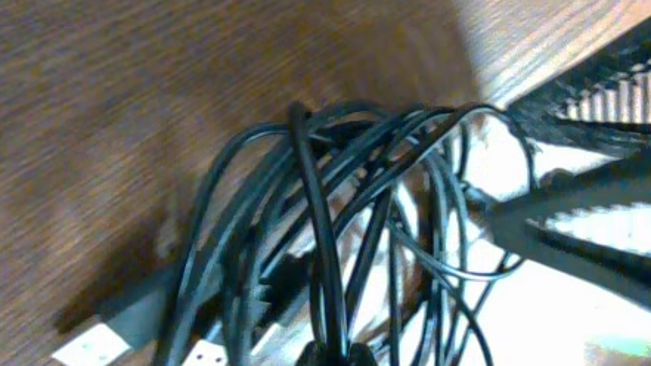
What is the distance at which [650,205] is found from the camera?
0.383 ft

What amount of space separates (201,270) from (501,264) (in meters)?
0.156

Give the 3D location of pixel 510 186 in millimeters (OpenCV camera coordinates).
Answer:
(89, 2, 227)

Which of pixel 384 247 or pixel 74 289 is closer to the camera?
pixel 74 289

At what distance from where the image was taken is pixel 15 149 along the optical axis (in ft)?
0.354

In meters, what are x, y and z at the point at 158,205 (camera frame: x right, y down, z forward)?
(-0.044, 0.006, 0.128)

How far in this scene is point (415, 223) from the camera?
0.615ft

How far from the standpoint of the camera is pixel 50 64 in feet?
0.364

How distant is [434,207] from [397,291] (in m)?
0.037

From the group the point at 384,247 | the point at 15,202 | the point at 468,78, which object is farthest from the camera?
the point at 468,78

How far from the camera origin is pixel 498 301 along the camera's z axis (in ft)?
0.755

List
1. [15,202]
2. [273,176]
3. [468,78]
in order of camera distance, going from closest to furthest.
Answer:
[15,202], [273,176], [468,78]

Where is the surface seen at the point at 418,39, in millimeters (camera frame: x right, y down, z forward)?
(35, -54, 182)

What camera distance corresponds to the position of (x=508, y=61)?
0.218 m

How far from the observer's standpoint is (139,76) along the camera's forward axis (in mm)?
122

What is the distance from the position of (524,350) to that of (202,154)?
0.209 m

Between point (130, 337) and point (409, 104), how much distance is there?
0.399 feet

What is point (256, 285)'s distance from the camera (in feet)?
0.424

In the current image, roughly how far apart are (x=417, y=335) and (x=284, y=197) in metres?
0.098

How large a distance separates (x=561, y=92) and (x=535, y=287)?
0.115 m

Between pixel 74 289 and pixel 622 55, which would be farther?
pixel 622 55

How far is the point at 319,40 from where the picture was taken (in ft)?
0.506
